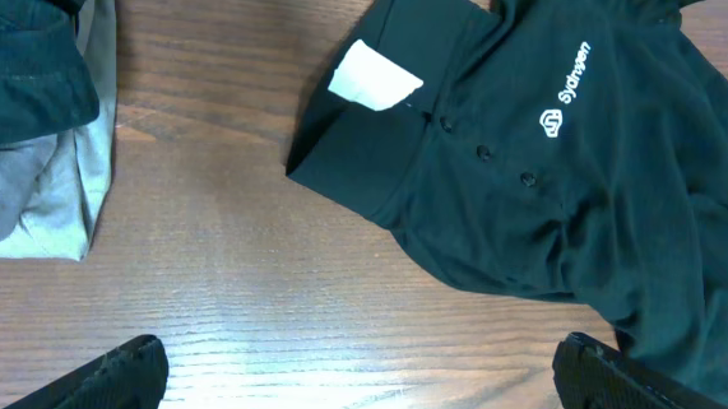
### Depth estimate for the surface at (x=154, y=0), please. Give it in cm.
about 28.0 centimetres

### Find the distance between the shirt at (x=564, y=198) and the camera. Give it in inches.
about 13.4 inches

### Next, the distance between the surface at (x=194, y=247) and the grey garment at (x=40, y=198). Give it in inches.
about 3.5 inches

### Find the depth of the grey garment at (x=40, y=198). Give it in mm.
about 229 millimetres

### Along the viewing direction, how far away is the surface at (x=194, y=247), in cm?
about 27.5 centimetres

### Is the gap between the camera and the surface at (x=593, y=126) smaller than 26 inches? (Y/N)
Y

